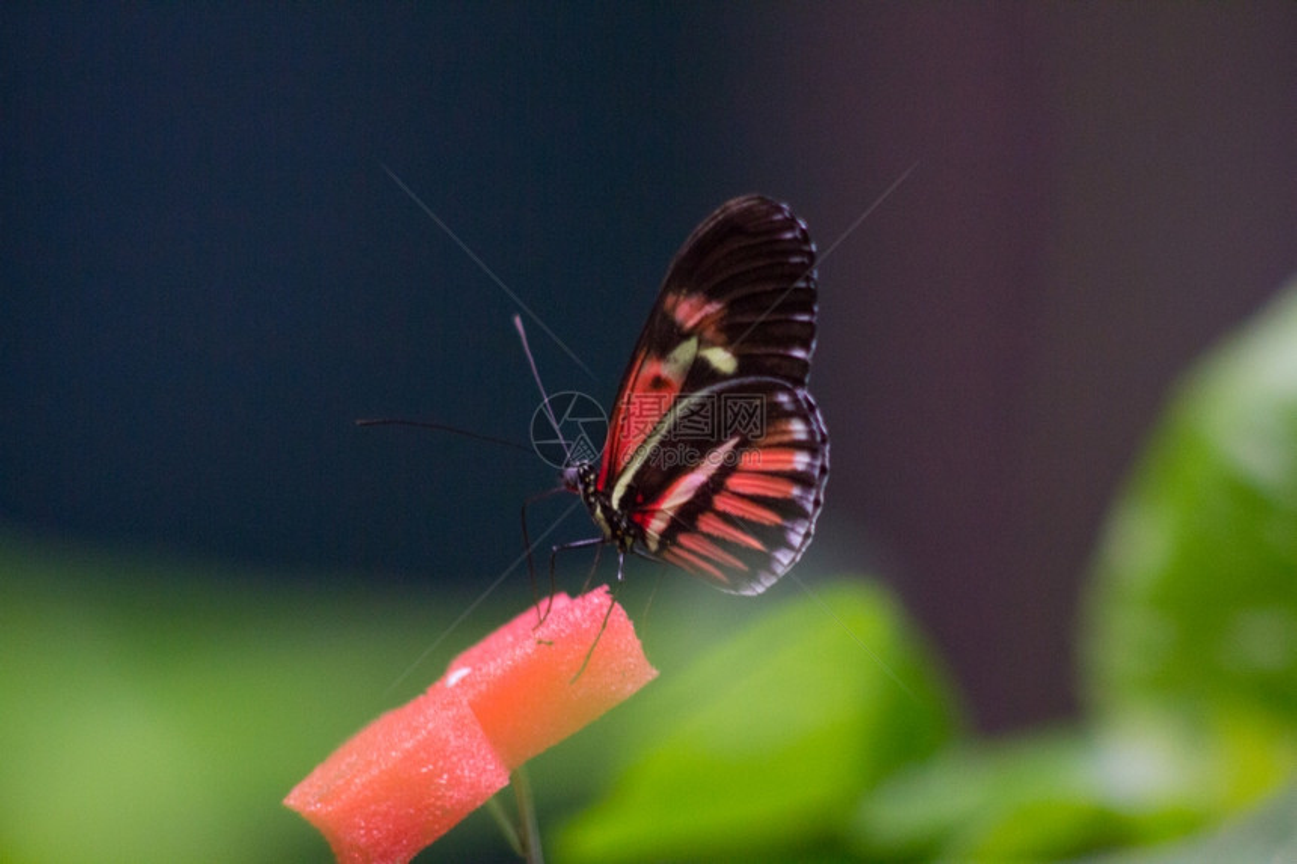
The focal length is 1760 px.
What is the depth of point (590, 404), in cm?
18.4
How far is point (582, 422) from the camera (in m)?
0.183
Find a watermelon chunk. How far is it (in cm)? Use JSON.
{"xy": [546, 674], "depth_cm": 14.9}
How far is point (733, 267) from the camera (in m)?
0.198
